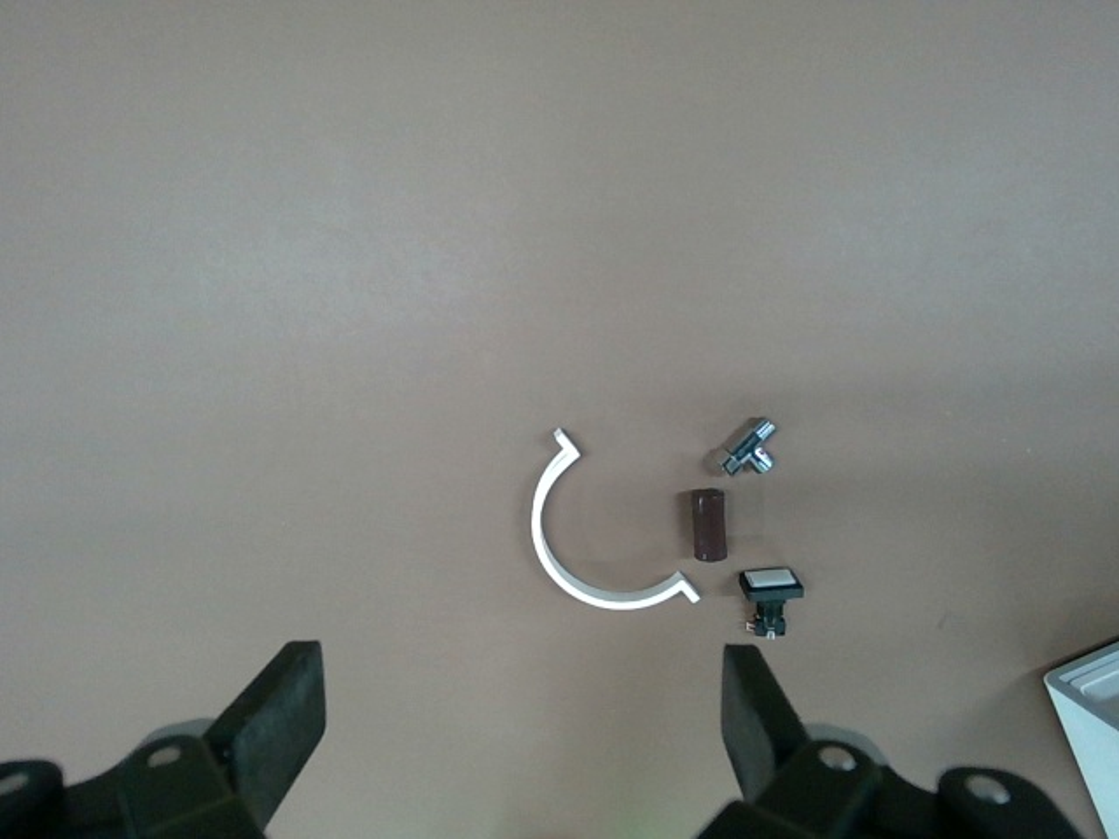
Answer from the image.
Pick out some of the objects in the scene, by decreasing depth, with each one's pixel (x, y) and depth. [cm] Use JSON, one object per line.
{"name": "black plastic part", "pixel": [768, 619], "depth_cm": 61.9}
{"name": "white curved plastic part", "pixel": [675, 584], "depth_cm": 61.5}
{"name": "black plastic part", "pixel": [708, 504], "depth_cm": 60.0}

